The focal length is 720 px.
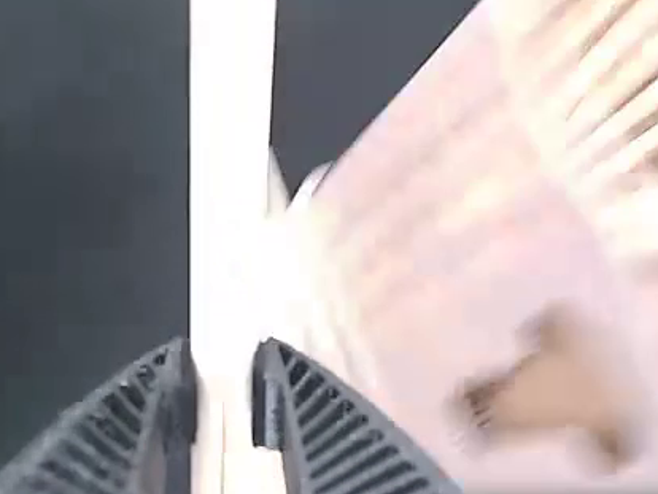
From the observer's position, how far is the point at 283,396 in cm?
11.4

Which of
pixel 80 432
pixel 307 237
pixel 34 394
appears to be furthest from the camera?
pixel 307 237

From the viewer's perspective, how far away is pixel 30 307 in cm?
25.3

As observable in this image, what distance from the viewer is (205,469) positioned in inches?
5.16

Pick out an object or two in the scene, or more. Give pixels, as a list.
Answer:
- basket (541, 261)

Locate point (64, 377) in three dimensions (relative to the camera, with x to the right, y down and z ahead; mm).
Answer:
(-94, 47, 251)

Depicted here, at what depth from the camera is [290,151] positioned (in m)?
0.310

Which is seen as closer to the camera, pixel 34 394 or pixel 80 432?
pixel 80 432

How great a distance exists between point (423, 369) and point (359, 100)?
13.0 centimetres

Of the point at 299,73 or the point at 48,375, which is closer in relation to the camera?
the point at 48,375

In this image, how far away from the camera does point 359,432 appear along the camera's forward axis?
0.104 m

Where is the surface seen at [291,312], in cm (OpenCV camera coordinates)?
(-1.5, 2.7, 29.2)

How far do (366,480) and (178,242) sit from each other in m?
0.199

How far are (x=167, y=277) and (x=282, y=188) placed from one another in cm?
6.3

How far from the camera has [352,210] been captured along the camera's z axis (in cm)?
27.4

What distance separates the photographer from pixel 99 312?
0.262 meters

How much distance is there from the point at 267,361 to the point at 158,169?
0.593ft

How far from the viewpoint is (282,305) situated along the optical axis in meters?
0.292
